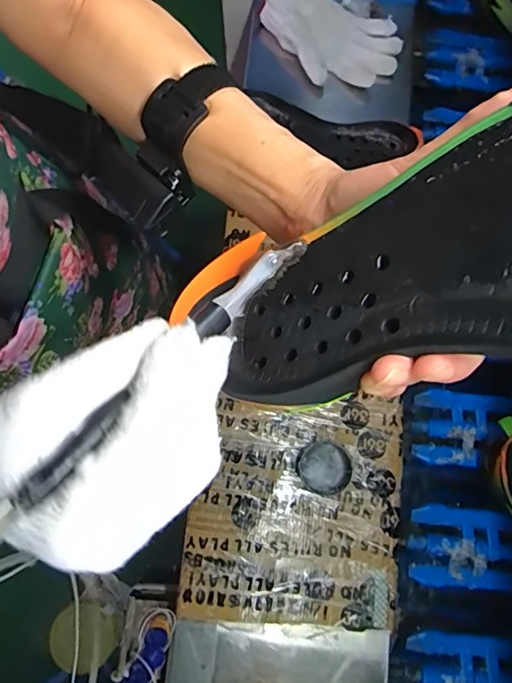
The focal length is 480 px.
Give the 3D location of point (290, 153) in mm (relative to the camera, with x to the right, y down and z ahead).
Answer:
(19, -104, 265)

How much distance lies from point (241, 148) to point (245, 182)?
0.018 m

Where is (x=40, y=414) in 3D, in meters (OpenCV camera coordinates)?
(-0.086, 0.029, 0.191)

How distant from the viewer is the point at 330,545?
0.548 m

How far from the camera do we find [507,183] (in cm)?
18.9

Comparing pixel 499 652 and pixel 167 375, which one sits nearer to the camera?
pixel 167 375

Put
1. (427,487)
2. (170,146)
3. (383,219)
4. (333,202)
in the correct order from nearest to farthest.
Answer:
(383,219)
(333,202)
(170,146)
(427,487)

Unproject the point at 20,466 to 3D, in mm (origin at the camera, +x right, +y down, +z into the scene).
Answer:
(-92, 49, 186)

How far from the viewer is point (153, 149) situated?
0.996 ft

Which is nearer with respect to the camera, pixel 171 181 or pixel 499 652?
pixel 171 181

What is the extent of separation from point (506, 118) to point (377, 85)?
23.77 inches

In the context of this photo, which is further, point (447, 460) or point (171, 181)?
point (447, 460)

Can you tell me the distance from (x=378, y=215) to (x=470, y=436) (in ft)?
1.548

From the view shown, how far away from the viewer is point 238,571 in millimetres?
540

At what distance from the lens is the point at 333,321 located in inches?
9.07

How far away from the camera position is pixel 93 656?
51.1cm

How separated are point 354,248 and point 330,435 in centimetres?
37.7

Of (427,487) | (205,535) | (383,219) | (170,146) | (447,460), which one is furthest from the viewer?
(427,487)

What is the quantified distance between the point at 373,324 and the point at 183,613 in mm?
464

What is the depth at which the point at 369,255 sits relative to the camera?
223 mm

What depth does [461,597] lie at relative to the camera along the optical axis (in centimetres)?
75.3

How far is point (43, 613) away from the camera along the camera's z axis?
115.5 cm
